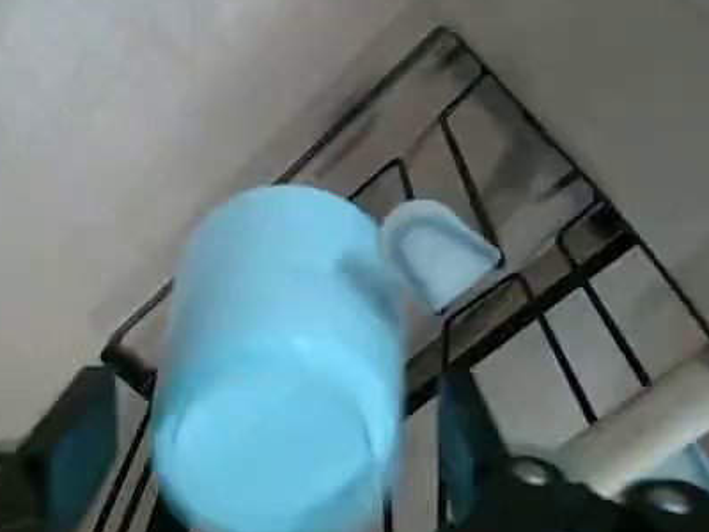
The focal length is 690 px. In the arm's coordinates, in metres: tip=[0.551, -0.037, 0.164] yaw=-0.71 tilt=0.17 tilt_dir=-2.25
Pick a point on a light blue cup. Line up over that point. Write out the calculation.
Light blue cup: at (279, 353)
Spot straight below the gripper: (280, 392)
Offset right in the picture ≈ 0.000 m
Offset up in the picture ≈ 0.015 m
Picture right, in the arm's axes = (cos(yaw), sin(yaw)) = (cos(-0.71), sin(-0.71)) = (0.758, -0.652)
Picture up, in the arm's axes = (-sin(yaw), cos(yaw)) = (0.652, 0.758)
Move = offset right · picture right + offset up · picture up = 0.000 · (0.758, -0.652) + 0.015 · (0.652, 0.758) = (0.010, 0.011) m
Target = tip + move = (0.551, -0.037) + (0.010, 0.011) = (0.561, -0.026) m
Length of the move = √(0.010² + 0.011²) = 0.015 m
Lined up before the move (within 0.02 m)? 0.015 < 0.02, so yes
